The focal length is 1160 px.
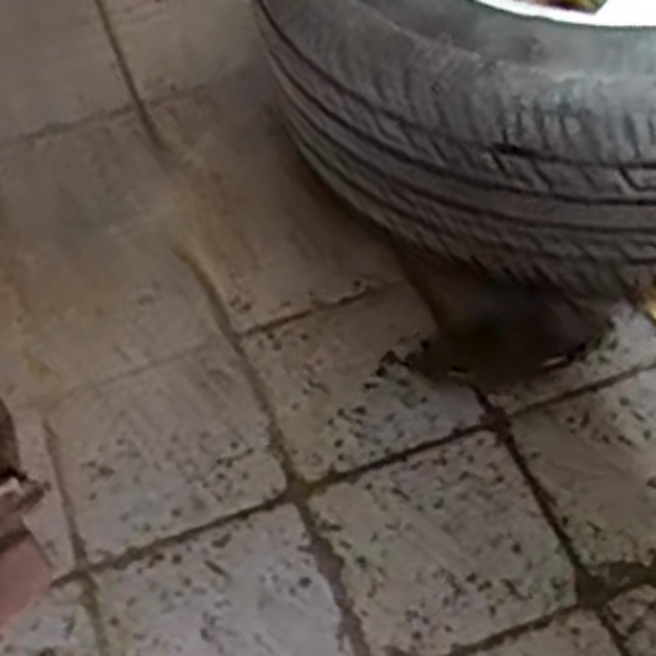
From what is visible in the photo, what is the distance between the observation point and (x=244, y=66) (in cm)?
112.2

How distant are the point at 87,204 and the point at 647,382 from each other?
0.51m

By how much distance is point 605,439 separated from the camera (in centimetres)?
82.7

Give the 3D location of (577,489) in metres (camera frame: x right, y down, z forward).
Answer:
(0.175, 0.113, 0.802)

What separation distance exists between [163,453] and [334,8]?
13.59 inches

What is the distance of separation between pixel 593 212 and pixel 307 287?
0.24 metres

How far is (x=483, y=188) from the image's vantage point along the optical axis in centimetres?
83.5

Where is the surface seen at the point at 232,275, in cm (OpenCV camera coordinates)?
(-7.9, -4.3, 95.9)

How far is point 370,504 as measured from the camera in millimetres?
810

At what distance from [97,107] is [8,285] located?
0.22m

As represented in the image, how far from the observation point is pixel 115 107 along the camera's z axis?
3.640 ft

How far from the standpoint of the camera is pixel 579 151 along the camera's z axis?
0.78 m

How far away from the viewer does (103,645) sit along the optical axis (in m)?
0.76

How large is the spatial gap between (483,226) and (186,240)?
27.1 centimetres

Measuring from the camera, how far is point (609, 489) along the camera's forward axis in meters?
0.80

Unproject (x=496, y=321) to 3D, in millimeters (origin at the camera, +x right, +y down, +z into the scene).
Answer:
(130, -5, 887)

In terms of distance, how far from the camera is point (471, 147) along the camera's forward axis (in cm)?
81.0

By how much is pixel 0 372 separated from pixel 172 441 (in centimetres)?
15.7
